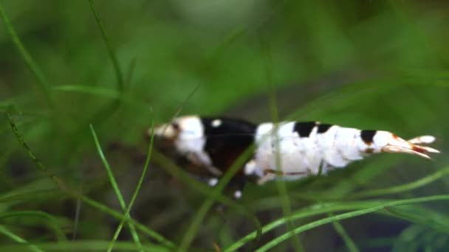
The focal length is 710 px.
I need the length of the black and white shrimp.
Best guess, 24 mm.
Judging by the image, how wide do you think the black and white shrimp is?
Probably around 5 mm.
